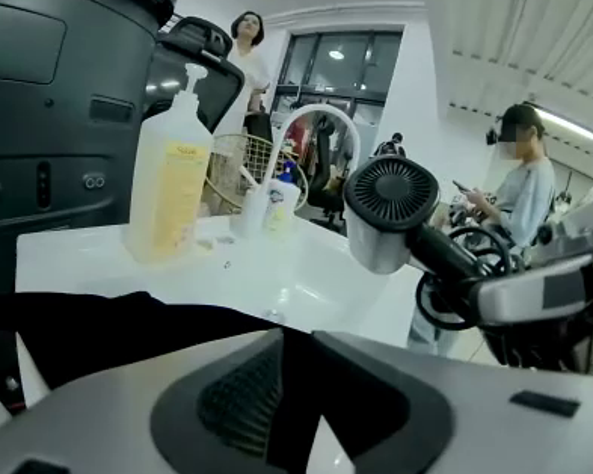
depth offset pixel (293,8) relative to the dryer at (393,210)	4.0 m
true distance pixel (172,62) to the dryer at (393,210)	1.0 m
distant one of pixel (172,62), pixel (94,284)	Pixel (172,62)
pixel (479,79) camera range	2.2 m
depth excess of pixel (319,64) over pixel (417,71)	1.4 m
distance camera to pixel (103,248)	0.3 m
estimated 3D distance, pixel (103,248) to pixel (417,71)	5.2 m
